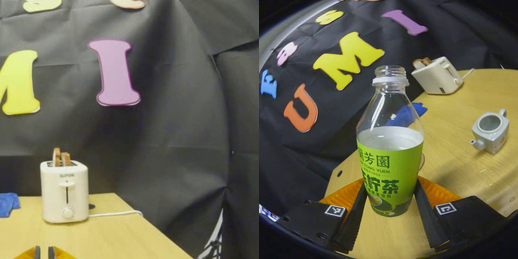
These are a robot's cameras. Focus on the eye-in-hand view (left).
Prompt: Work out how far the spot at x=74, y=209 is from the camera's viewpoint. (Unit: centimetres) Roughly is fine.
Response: About 46 cm.

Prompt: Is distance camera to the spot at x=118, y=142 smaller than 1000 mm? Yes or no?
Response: yes

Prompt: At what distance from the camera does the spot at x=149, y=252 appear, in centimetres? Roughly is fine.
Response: The camera is 32 cm from the spot at x=149, y=252.

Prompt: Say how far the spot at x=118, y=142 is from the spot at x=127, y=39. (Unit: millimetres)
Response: Straight line: 491 mm.

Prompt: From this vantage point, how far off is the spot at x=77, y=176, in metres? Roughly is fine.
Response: About 0.47 m.

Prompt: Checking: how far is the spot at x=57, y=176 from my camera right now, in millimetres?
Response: 459 mm from the camera.

